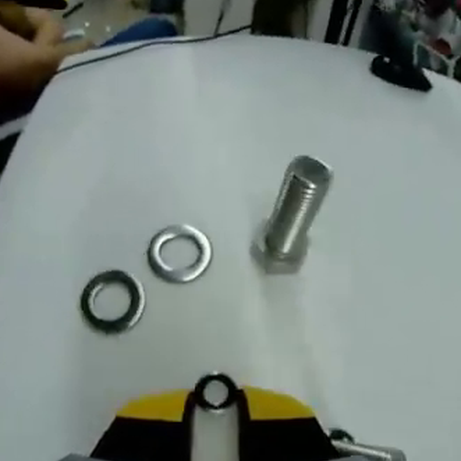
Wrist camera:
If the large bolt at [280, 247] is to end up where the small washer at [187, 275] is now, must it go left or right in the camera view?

Left

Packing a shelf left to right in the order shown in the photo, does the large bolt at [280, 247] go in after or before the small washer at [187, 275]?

After

